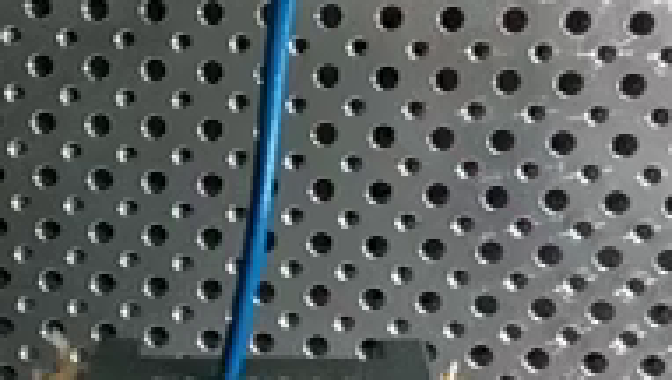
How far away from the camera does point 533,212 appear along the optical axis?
0.38m

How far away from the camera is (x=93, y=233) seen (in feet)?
1.25

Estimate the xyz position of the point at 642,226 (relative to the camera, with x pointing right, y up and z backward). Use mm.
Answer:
(105, -13, -377)

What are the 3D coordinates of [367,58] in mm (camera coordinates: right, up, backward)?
(10, 44, -363)

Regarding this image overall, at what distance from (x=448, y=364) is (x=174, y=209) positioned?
116 mm

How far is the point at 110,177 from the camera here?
37.9 centimetres

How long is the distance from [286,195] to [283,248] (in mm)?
20

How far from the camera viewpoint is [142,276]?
0.39 metres

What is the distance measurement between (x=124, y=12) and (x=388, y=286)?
0.13 m

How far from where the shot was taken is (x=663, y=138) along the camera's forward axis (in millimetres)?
368

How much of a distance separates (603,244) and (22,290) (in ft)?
0.69

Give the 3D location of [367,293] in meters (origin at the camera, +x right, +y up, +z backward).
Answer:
(0.012, -0.038, -0.391)

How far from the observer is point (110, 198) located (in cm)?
37.8

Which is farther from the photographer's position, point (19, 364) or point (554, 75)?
point (19, 364)

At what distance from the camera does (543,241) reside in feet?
1.24

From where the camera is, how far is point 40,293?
388mm

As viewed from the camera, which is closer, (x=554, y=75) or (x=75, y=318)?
(x=554, y=75)

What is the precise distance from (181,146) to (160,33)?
0.130 ft

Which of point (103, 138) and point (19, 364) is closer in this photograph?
point (103, 138)

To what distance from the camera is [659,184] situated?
1.221ft

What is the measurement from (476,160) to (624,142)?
0.05m
